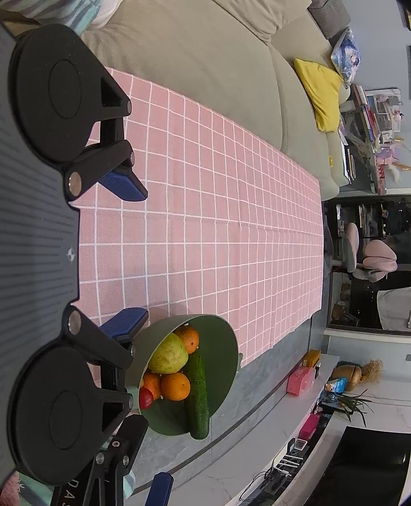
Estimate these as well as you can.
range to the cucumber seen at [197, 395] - 30.4 centimeters
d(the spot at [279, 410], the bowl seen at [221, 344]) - 176.7 centimeters
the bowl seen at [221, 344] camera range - 36.8 centimeters
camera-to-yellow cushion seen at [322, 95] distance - 91.5 centimeters
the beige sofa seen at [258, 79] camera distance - 57.8 centimeters
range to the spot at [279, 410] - 156.2 centimeters
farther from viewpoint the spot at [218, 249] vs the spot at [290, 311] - The spot at [290, 311]
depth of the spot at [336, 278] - 303.3 centimeters
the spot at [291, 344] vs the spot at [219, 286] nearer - The spot at [219, 286]
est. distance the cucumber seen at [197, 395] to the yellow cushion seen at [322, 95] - 137.6 centimeters
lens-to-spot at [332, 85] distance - 92.4 centimeters
